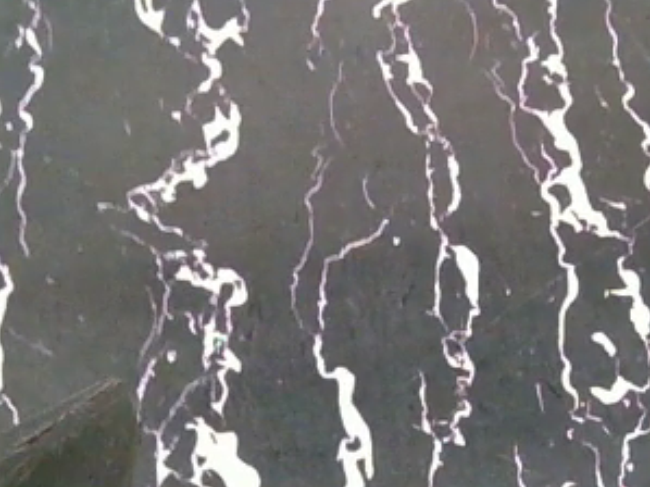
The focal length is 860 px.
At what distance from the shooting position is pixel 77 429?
0.126 meters

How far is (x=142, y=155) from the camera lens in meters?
0.389

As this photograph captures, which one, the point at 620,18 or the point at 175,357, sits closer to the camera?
the point at 175,357

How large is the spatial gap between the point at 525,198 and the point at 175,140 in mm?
157

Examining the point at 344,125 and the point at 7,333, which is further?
the point at 344,125

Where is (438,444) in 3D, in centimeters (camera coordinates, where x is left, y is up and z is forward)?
(-4.6, -8.1, 33.6)

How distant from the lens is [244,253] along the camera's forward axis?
14.55 inches

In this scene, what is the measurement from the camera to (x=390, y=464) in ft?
1.099

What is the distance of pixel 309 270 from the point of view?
1.198 feet

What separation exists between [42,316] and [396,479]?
16.2 cm

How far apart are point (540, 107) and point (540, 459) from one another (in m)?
0.158

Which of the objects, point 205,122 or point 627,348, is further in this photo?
point 205,122

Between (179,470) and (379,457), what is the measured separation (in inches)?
3.13

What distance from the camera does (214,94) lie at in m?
0.397

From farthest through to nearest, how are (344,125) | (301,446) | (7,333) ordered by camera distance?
(344,125), (7,333), (301,446)

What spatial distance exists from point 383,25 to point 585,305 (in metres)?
0.161

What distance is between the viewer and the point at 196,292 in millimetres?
365

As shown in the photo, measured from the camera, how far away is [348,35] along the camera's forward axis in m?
0.404

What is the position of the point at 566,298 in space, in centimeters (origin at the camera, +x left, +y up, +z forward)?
(-10.2, -2.4, 35.4)

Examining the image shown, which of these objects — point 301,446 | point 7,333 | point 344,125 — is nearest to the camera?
point 301,446

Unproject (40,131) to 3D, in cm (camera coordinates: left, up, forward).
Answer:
(12.6, 4.9, 39.6)

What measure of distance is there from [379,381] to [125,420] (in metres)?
0.209

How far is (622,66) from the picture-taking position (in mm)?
390
